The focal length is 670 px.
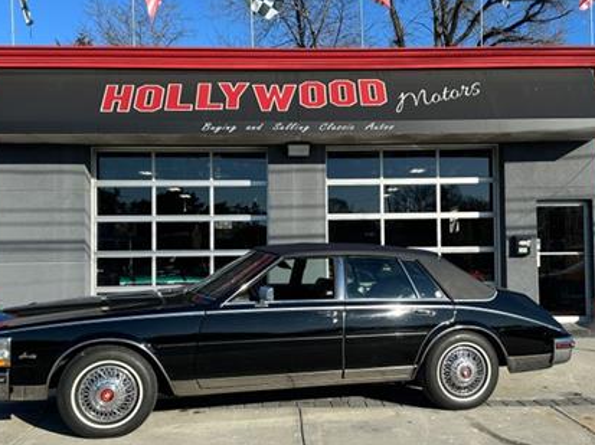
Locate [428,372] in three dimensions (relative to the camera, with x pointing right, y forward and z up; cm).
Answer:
(119, 600, -136)

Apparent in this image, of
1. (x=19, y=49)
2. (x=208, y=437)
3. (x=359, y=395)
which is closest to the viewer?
(x=208, y=437)

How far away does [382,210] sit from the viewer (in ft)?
39.0

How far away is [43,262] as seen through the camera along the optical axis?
11104mm

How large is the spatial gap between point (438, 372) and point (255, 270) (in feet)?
6.22

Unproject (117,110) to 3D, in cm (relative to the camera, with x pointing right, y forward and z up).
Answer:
(-284, 1060, 177)

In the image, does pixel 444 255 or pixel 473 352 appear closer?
pixel 473 352

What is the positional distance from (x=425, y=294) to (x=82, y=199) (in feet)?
23.3

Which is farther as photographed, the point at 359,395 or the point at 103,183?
the point at 103,183

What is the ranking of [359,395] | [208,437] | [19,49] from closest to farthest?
1. [208,437]
2. [359,395]
3. [19,49]

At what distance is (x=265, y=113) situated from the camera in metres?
10.7

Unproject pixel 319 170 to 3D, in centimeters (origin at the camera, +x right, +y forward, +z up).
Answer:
(37, 1153, 89)

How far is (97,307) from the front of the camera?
582 cm

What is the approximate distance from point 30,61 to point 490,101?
7.58m

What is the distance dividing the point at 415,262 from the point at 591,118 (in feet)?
19.1

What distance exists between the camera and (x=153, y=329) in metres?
5.41

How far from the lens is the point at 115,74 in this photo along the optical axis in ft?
36.6

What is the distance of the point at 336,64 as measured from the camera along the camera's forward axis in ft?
37.5

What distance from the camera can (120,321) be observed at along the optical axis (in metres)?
5.39

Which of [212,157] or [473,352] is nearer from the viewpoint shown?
[473,352]

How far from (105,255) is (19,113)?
2.77 m

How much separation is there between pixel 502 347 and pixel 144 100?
7.05 metres

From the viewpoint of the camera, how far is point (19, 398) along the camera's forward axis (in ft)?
17.4
